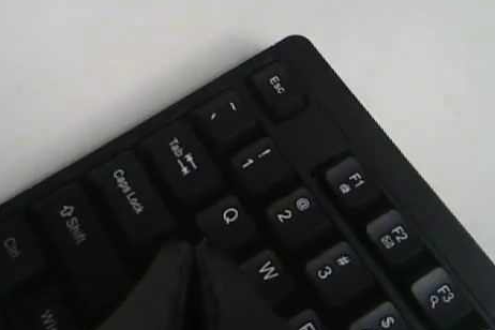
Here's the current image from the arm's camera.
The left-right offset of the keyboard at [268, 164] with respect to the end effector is 24 mm to the right.
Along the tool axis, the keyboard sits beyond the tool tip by 47 mm.
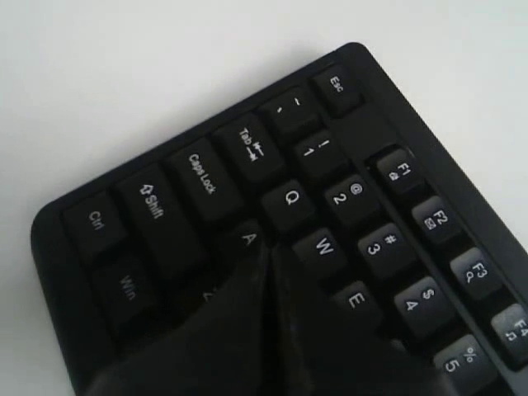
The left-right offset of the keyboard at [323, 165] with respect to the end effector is 19 mm to the right.
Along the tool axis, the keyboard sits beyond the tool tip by 29 mm.
